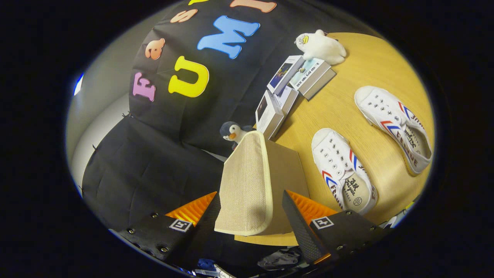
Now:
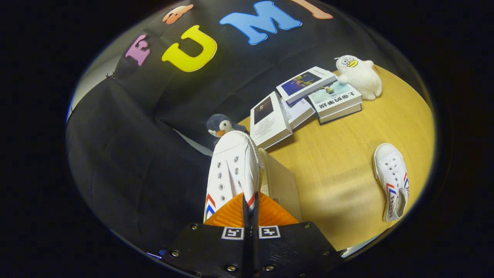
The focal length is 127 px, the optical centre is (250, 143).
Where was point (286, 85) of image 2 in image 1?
[273, 81]
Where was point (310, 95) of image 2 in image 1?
[290, 81]
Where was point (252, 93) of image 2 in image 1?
[253, 98]
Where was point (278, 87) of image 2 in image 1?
[268, 85]
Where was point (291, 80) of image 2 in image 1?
[275, 75]
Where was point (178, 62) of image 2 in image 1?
[184, 91]
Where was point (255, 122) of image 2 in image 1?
[259, 119]
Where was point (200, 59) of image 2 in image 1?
[200, 84]
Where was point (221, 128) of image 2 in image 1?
[231, 132]
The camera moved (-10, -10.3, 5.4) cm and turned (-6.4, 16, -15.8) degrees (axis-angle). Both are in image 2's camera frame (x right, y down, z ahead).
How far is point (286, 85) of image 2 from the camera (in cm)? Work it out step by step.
Same point in image 1: (273, 81)
Lens distortion: too large to triangulate
Depth by eye ≈ 49.7 cm
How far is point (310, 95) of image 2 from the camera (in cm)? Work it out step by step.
Same point in image 1: (290, 81)
Lens distortion: too large to triangulate
Depth by eye ≈ 39.8 cm
